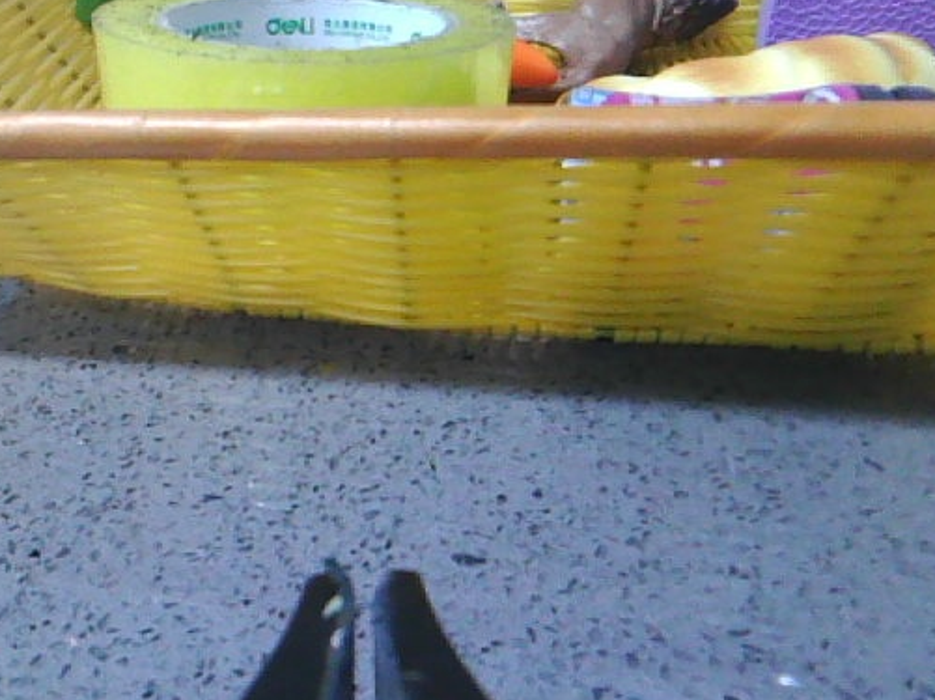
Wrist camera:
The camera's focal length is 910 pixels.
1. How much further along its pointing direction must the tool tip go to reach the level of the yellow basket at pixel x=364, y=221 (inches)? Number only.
3.5
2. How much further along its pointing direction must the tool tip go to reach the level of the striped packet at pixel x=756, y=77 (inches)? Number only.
6.1
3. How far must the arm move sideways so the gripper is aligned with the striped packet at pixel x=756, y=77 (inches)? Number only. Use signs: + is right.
4.2
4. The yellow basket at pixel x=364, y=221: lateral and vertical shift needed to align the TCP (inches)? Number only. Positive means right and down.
0.1, -1.5
